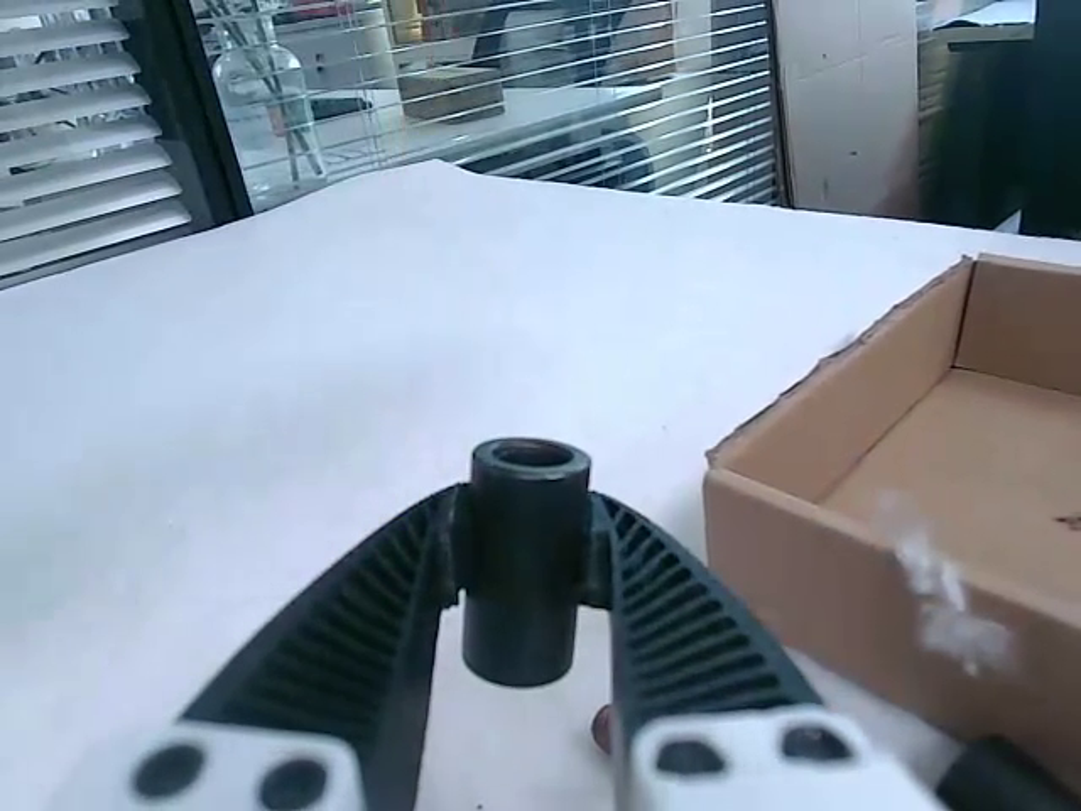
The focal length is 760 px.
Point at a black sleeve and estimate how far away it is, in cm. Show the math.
Position in the image: (524, 592)
Endpoints: (511, 686), (528, 439)
Size in pixels = √((528 − 511)² + (686 − 439)²) = 248 px
Actual size ≈ 3.8 cm
Depth = focal length × actual size / size in pixels = 760 × 3.8 / 248 = 11.6 cm
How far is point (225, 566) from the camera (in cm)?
22.5
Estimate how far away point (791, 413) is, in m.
0.185
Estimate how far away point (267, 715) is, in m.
0.079
